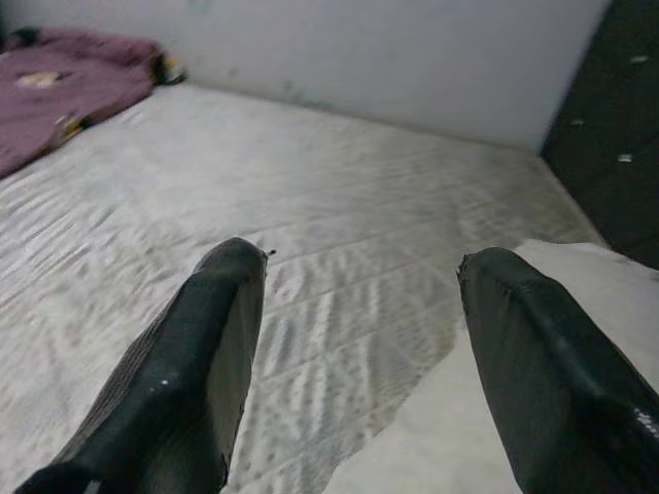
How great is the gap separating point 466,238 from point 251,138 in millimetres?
569

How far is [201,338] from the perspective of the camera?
2.37 inches

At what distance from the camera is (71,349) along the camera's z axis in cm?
48.0

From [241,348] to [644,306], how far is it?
0.563 m

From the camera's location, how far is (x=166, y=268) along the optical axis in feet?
2.012

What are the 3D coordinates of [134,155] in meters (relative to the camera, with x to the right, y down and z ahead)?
(-0.409, -0.185, 0.877)

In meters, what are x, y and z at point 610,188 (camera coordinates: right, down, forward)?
(0.604, -0.119, 0.899)

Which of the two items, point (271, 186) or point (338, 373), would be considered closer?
point (338, 373)

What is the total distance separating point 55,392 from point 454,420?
15.69 inches

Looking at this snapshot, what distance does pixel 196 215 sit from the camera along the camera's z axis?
2.417ft

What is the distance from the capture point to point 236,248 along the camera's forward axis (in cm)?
8.3

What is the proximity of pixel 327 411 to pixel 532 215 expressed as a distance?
2.274 ft

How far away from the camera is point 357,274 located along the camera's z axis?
0.671 metres

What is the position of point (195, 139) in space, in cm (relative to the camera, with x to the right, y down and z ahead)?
(-31.5, -24.6, 98.2)

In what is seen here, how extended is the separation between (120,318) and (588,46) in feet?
4.053

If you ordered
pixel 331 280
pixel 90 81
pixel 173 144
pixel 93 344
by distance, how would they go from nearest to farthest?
pixel 93 344 < pixel 331 280 < pixel 173 144 < pixel 90 81

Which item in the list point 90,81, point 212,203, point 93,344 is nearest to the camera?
point 93,344

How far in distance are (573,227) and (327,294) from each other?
61.2 centimetres

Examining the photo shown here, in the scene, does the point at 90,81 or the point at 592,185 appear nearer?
the point at 592,185

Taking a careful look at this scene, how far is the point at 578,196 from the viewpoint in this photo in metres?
1.002

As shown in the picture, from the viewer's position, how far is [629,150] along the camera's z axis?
862 millimetres

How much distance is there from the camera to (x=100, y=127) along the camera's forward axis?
0.965 metres

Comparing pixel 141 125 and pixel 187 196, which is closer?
pixel 187 196
